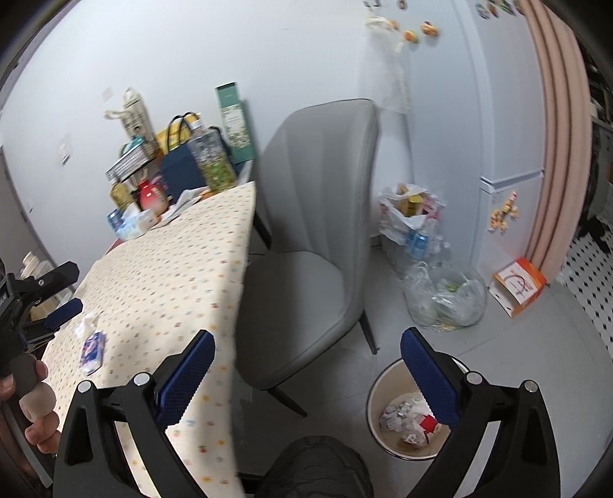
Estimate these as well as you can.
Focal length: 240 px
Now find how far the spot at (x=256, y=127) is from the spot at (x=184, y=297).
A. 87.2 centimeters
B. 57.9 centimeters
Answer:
A. 87.2 centimeters
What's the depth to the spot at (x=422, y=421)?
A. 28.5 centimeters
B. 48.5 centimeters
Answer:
B. 48.5 centimeters
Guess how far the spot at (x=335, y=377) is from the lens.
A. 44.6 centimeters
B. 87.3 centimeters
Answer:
B. 87.3 centimeters
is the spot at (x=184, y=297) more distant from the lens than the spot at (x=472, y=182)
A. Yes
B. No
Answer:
B. No
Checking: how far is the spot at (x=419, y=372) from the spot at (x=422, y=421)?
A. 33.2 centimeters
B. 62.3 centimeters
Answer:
B. 62.3 centimeters
